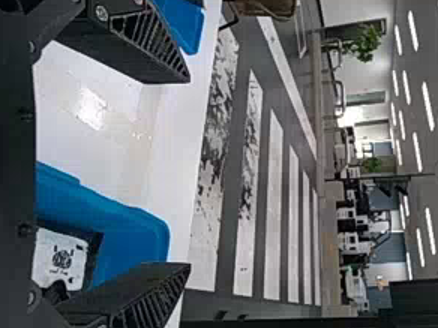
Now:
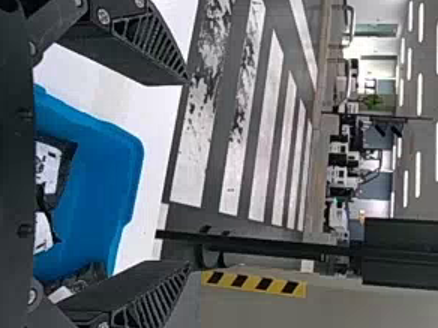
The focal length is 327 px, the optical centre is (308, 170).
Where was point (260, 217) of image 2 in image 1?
[275, 296]
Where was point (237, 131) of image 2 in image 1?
[246, 207]
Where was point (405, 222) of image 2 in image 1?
[433, 282]
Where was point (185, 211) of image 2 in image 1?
[199, 298]
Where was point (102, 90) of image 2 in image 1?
[126, 177]
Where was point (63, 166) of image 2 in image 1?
[90, 259]
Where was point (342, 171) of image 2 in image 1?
[353, 236]
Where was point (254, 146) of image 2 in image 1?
[263, 220]
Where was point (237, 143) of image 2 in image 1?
[247, 219]
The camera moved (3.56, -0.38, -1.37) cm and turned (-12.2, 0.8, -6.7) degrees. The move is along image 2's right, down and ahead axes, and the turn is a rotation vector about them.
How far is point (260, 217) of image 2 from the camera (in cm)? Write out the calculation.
Same point in image 1: (275, 296)
Lens distortion: small
With the camera's turn undone = (275, 296) rotated by (12.2, -0.8, 6.7) degrees = (263, 217)
Disparity in x = 263 - 260 = 3 px, too small to triangulate
Depth ≈ 371.7 cm
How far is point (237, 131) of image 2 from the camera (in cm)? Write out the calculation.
Same point in image 1: (246, 207)
Lens distortion: small
With the camera's turn undone = (246, 207) rotated by (12.2, -0.8, 6.7) degrees = (241, 129)
Disparity in x = 241 - 237 = 4 px, too small to triangulate
Depth ≈ 293.0 cm
